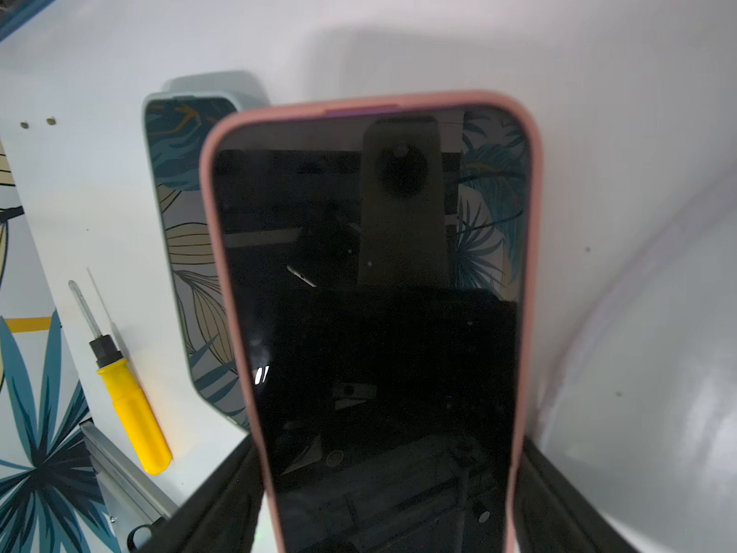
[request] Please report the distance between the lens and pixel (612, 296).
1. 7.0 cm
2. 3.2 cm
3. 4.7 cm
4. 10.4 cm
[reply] 1.
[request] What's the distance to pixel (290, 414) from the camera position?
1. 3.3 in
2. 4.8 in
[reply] 1.
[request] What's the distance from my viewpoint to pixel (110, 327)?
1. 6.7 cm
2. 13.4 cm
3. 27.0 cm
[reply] 3.
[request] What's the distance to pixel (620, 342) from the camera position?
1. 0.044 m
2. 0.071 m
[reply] 2.
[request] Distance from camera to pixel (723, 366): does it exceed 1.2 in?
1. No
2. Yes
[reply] 2.
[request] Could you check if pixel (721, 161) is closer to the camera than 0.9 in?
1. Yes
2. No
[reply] 2.
